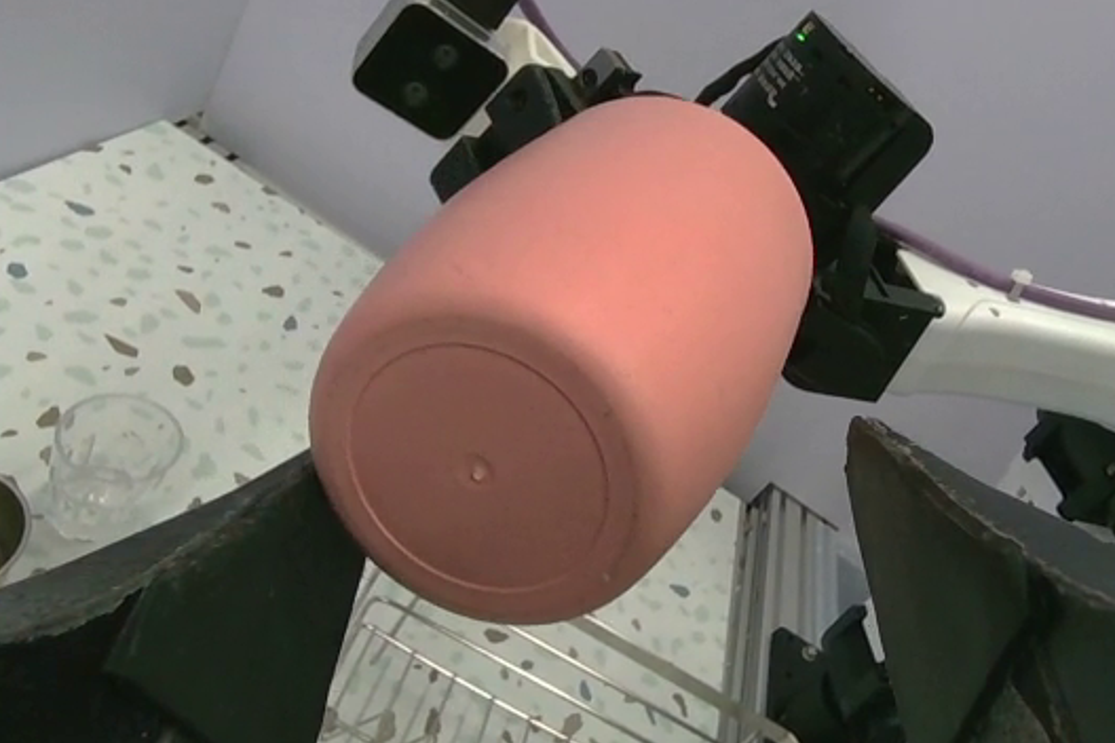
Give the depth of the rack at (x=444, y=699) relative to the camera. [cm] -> 53.9 cm
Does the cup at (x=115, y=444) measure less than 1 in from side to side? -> no
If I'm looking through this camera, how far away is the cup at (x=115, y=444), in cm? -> 49.1 cm
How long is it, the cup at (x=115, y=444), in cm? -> 8.6 cm
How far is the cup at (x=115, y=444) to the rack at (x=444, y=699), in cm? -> 26.2 cm
